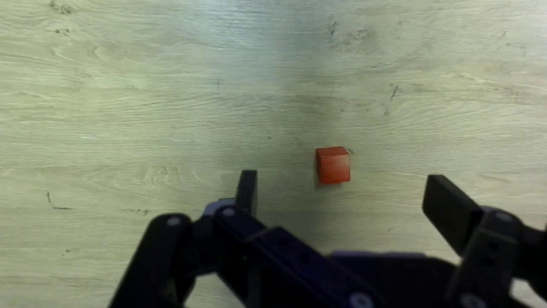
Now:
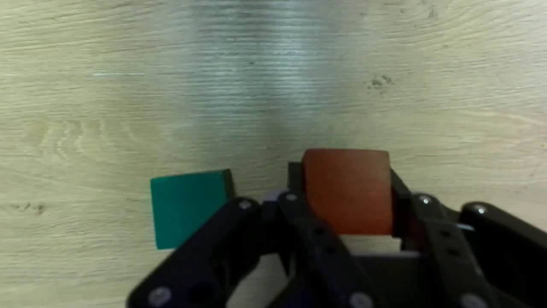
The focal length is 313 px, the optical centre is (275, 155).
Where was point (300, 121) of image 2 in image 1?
[296, 172]
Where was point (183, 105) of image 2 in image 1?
[227, 160]
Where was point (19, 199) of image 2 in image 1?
[134, 207]
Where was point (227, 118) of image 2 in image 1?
[253, 169]
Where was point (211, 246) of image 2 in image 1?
on the gripper
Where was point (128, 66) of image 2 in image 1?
[194, 136]
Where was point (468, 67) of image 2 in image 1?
[401, 146]
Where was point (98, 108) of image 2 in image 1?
[177, 160]
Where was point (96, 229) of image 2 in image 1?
hidden
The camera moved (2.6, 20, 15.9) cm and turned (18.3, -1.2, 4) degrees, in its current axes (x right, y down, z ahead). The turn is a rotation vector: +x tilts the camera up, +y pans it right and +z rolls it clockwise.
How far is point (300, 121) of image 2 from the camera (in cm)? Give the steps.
Same point in image 1: (296, 172)
Lens distortion: small
With the camera's turn undone = (296, 172) rotated by (-18.3, 1.2, -4) degrees = (309, 276)
Shift in y = 276 - 121 = 155 px
Pixels from centre = 276 - 155 = 121 px
Depth = (focal length · move down - pixels from centre · move ahead) / shift = (313 · 20 - 121 · 15.9) / 155 = (6260 - 1923.9) / 155 = 4336.1 / 155 = 28.0 cm
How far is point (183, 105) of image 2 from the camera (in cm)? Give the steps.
Same point in image 1: (227, 160)
Lens distortion: small
With the camera's turn undone = (227, 160) rotated by (-18.3, 1.2, -4) degrees = (235, 267)
Shift in y = 267 - 105 = 162 px
Pixels from centre = 267 - 155 = 112 px
Depth = (focal length · move down - pixels from centre · move ahead) / shift = (313 · 20 - 112 · 15.9) / 162 = (6260 - 1780.8) / 162 = 4479.2 / 162 = 27.6 cm
